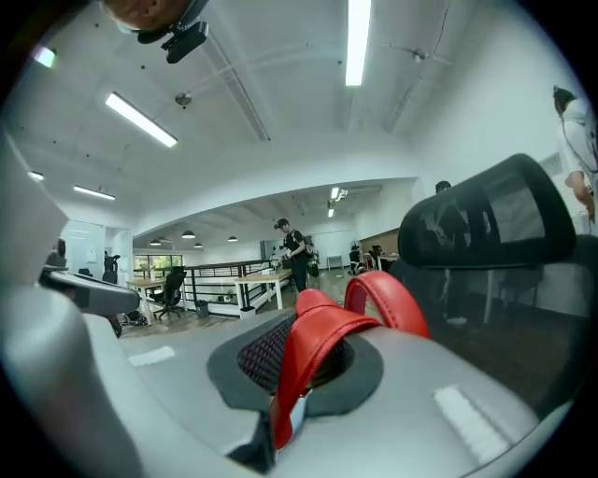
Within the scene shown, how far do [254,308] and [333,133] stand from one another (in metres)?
3.455

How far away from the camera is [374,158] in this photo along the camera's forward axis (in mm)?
2162

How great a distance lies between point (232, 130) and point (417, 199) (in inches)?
150.74

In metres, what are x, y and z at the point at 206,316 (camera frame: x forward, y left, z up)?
(2.235, 1.774, -1.498)

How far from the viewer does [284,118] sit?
213.9 cm

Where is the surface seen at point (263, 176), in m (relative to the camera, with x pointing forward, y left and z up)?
(2.478, 0.662, 1.164)

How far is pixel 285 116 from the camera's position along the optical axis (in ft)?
6.870

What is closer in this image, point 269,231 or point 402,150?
point 402,150

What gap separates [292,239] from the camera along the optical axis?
8.625 ft

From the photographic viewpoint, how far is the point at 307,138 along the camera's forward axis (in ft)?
7.878

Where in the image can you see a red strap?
(322, 341)

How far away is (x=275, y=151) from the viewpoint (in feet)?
8.158

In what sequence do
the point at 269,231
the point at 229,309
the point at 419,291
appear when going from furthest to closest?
1. the point at 269,231
2. the point at 229,309
3. the point at 419,291

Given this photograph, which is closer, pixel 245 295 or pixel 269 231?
pixel 245 295

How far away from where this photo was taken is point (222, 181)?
2.635 m

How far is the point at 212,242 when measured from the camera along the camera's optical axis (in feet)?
17.639

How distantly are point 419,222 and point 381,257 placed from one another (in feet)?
11.776

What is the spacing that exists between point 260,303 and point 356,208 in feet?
15.954
